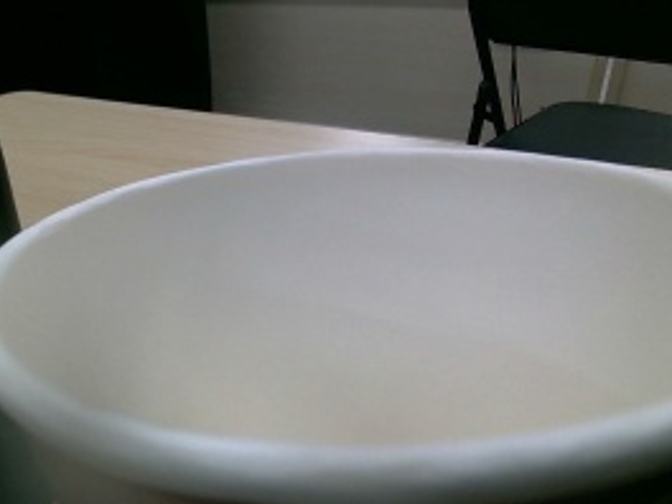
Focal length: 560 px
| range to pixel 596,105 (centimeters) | 115 |
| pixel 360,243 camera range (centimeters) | 12 |
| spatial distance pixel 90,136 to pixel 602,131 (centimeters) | 90 |
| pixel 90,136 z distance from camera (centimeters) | 44 |
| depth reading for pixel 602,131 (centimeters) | 103 |
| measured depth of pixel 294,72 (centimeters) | 163 |
